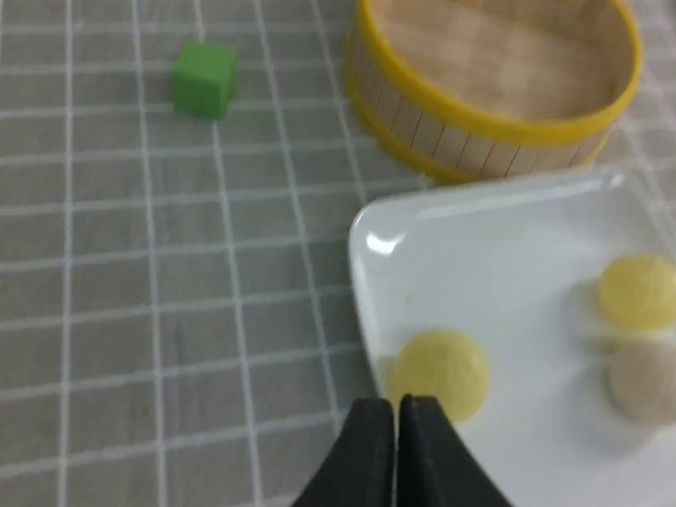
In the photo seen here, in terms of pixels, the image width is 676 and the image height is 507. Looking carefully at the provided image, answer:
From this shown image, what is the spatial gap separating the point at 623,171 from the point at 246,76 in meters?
0.32

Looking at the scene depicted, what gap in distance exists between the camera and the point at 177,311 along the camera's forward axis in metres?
0.45

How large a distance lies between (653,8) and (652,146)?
8.22 inches

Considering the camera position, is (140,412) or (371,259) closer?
(140,412)

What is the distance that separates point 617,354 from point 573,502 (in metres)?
0.10

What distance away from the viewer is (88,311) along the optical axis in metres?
0.44

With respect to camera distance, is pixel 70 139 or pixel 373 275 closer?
pixel 373 275

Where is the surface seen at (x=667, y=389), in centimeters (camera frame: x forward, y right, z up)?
(43.0, 19.8, -8.2)

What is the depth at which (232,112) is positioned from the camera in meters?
0.56

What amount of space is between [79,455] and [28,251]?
138mm

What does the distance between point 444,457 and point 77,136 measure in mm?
478

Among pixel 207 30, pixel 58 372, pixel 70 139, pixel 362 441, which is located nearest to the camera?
pixel 362 441

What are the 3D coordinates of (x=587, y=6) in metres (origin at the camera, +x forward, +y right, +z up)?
(0.578, 0.199, 0.198)

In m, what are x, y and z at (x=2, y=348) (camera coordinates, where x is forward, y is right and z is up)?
(0.417, -0.187, -0.054)

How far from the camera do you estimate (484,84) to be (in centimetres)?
58.0

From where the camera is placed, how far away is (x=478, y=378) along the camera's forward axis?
1.351 ft

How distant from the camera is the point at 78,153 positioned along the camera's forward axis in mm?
508

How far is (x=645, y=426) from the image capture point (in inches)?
17.87

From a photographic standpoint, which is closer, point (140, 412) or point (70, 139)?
point (140, 412)

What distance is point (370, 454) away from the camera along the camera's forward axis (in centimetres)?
9.4

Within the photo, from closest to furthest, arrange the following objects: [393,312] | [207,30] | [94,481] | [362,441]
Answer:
1. [362,441]
2. [94,481]
3. [393,312]
4. [207,30]

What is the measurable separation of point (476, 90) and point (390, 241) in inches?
6.40

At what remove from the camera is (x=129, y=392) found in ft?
1.36
